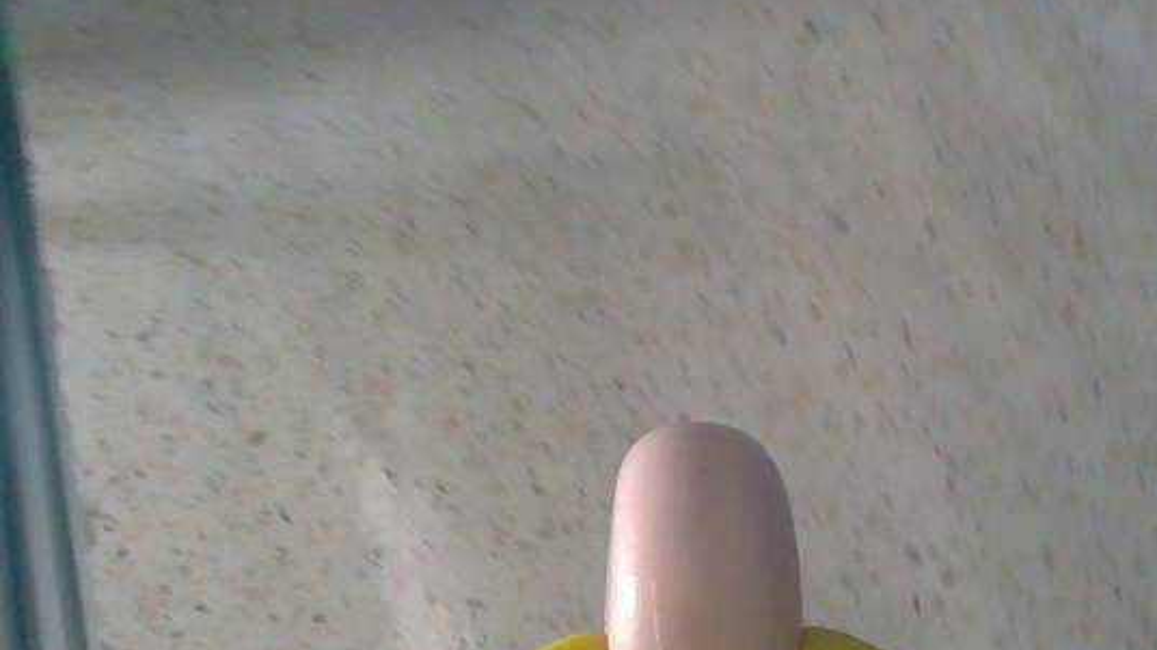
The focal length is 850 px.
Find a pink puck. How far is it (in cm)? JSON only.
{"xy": [702, 640], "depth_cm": 8.0}
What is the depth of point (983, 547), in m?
0.216
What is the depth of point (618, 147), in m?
0.274
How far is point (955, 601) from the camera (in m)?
0.213
